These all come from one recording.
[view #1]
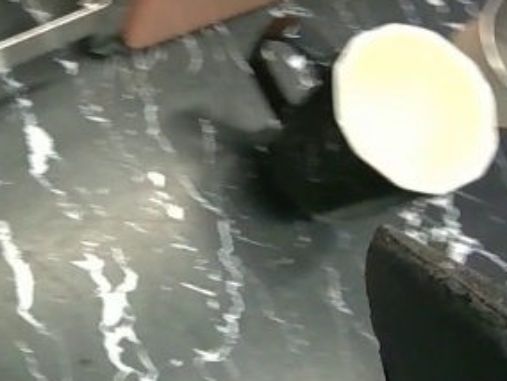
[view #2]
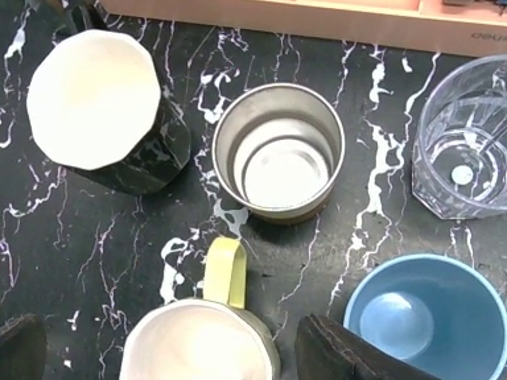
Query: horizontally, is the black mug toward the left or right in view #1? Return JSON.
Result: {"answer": "right"}
